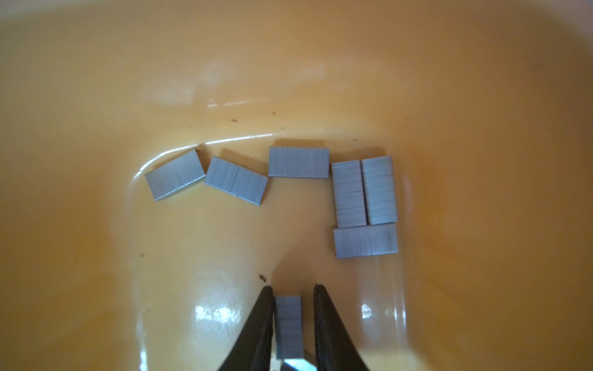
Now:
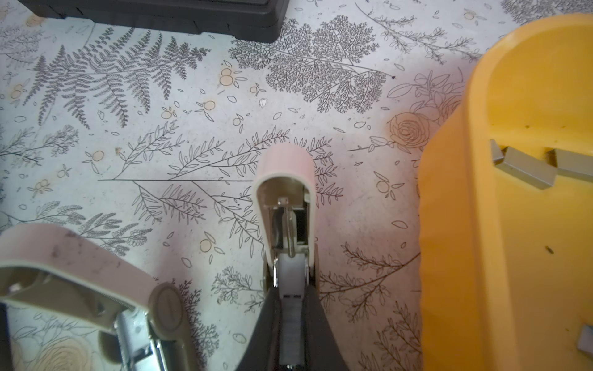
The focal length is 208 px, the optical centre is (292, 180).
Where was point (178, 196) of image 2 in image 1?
out of view
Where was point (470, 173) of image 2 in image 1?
moved
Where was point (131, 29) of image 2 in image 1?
out of view
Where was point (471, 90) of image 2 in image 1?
moved
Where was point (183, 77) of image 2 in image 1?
out of view
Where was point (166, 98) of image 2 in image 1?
out of view
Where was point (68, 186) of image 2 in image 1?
out of view
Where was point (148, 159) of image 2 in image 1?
out of view
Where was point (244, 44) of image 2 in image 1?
out of view
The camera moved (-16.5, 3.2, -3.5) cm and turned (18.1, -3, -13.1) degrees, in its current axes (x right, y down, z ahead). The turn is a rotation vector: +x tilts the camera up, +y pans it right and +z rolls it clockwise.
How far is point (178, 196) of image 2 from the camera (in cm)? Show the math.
Match in image 1: out of view, so can't triangulate
Depth by eye ≈ 14.0 cm
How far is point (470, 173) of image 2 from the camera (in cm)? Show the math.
Match in image 1: it moved, so can't triangulate
Depth by eye ≈ 6.9 cm
